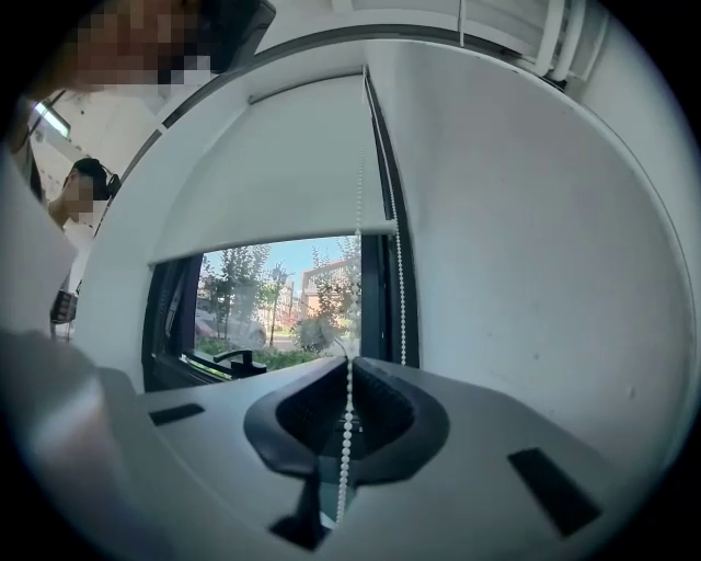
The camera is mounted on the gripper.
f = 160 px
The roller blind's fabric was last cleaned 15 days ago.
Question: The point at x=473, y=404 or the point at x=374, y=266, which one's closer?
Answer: the point at x=473, y=404

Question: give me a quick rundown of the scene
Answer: A fisheye view from a gripper faces a window recess with white walls and a partly lowered blind. Trees and a building are visible outside in daylight. Two people with blurred faces are on the left side.

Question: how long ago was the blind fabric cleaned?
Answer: 15 days ago

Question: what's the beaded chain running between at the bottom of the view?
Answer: The beaded chain runs between the two dark gripper jaws.

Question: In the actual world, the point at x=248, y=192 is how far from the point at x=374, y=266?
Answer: around 12.7 inches

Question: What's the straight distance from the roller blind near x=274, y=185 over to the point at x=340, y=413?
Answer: around 15.3 inches

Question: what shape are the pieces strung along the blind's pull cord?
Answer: They're small round beads.

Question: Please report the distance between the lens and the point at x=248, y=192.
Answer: around 12.3 inches

